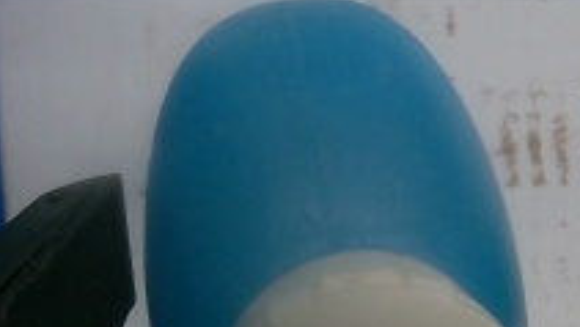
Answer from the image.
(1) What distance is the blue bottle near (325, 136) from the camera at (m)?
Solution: 0.075
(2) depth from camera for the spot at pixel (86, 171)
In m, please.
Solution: 0.237
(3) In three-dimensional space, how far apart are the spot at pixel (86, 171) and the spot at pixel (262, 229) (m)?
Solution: 0.182
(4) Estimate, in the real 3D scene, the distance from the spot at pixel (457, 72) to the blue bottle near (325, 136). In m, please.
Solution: 0.178
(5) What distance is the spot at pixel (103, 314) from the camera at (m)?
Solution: 0.090
